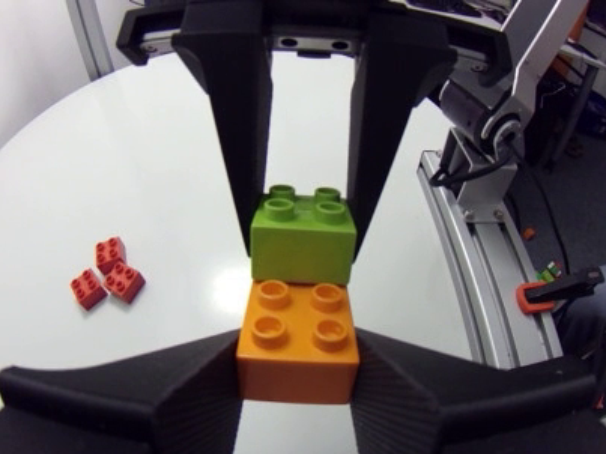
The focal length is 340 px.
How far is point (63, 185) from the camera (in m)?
0.441
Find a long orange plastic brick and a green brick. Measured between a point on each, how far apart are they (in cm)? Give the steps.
Long orange plastic brick: at (298, 355), depth: about 8.3 cm
Green brick: at (301, 227), depth: about 9.9 cm
Gap in the image plane: about 3.3 cm
Depth gap = 9.9 - 8.3 = 1.6 cm
Total distance = sqrt(gap in the image plane^2 + depth gap^2) = sqrt(3.3^2 + 1.6^2) = 3.7 cm
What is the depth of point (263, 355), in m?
0.082
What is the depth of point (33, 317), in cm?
30.5
